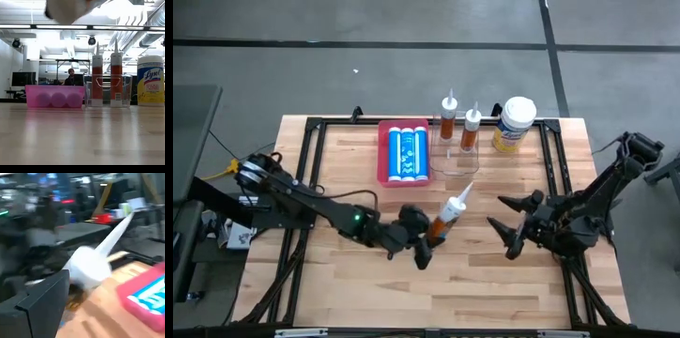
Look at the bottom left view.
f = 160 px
**Question:** How far from the tips of my gripper is the nozzle @ x=103, y=253? In centimetres, please. No need to be exact. Use a full sentence.
**Answer:** Distance from the claw tips to the nozzle @ x=103, y=253 is estimated at 9 cm.

